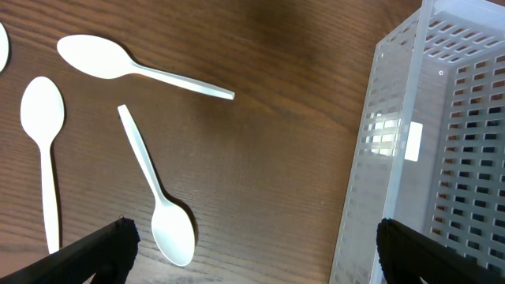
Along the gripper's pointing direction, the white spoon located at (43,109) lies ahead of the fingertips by 6.5 in.
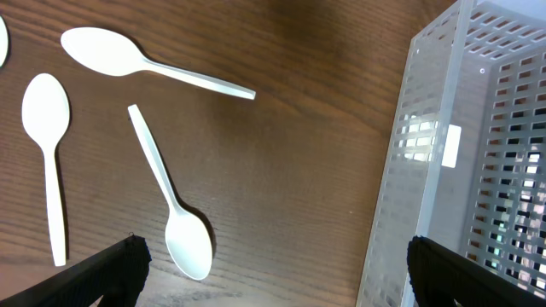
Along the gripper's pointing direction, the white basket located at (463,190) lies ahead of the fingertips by 7.1 in.
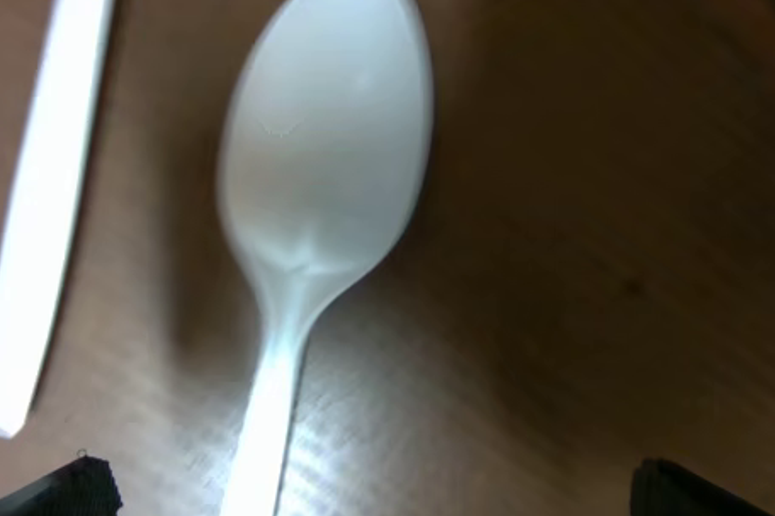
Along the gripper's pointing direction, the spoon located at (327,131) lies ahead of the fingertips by 1.6 in.
